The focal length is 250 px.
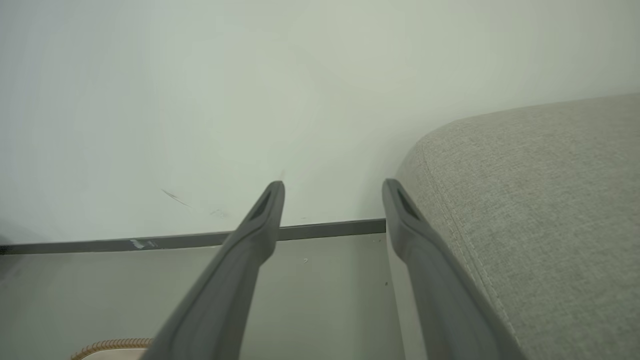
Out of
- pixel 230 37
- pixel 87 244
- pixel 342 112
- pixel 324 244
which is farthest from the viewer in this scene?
pixel 87 244

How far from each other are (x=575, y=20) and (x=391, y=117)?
0.833 ft

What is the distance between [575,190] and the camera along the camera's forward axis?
0.150 meters

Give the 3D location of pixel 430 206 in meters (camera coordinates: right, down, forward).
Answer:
(0.094, 0.024, 0.211)

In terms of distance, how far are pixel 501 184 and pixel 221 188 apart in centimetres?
48.5

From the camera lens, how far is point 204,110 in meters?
0.413

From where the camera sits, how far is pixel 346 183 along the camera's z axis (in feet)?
1.630

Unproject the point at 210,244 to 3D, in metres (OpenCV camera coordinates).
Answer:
(-0.282, 0.172, 0.643)

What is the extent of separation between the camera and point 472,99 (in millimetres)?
372

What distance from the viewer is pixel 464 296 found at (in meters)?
0.060

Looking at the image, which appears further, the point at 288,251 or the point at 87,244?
the point at 87,244

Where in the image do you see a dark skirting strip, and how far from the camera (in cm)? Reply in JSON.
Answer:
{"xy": [324, 229], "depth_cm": 58.9}

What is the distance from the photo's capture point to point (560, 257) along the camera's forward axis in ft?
0.419

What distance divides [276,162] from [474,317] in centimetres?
43.6

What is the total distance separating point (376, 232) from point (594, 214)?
1.523ft

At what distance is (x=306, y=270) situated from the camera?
0.543m

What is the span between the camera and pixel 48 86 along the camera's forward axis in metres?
0.399
